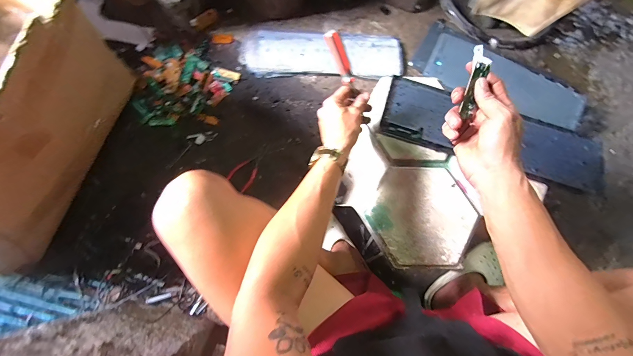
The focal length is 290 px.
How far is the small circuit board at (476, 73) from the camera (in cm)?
37.3
